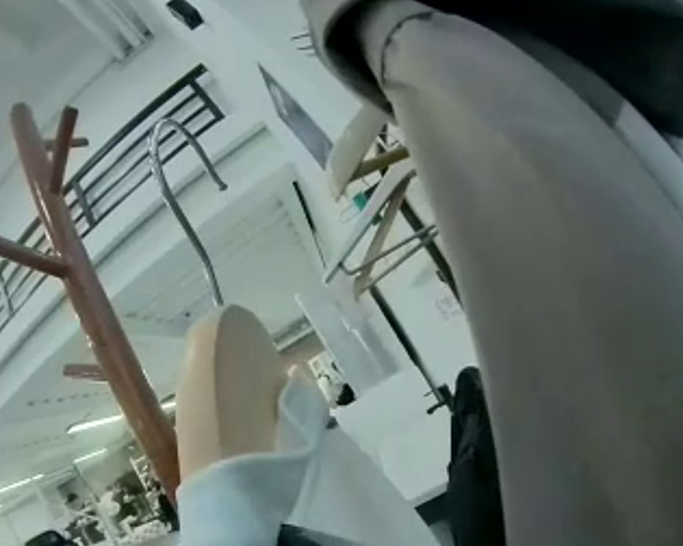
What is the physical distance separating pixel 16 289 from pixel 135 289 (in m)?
1.607

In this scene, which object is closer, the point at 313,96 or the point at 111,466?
the point at 313,96

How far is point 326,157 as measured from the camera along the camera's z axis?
3.847 ft

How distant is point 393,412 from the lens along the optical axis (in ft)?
5.161

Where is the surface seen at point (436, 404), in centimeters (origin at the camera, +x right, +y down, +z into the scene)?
(38.8, 48.7, 122.3)

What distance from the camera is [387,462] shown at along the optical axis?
4.003 ft

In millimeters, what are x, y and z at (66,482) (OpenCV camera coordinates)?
(-3721, 2733, 2817)

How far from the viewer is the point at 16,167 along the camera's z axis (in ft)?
8.823

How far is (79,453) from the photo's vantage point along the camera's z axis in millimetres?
3164

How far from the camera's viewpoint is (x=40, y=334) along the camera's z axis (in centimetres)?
187.4

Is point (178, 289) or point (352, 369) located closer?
point (352, 369)

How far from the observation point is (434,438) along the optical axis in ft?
3.828

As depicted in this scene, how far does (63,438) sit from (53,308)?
2905 mm

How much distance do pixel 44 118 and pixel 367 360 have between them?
4.170 metres

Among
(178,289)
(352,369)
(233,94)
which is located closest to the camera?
(352,369)

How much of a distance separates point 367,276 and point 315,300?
1.379 meters

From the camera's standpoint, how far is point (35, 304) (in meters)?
1.880

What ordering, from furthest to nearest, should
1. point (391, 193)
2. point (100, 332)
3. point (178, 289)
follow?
point (178, 289)
point (391, 193)
point (100, 332)

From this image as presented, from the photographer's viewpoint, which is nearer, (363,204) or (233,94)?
(363,204)

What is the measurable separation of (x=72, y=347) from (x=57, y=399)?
1.800 m

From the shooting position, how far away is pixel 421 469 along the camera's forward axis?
3.241 feet

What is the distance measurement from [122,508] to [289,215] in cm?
432.3

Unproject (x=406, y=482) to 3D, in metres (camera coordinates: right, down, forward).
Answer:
(0.249, 0.669, 0.959)
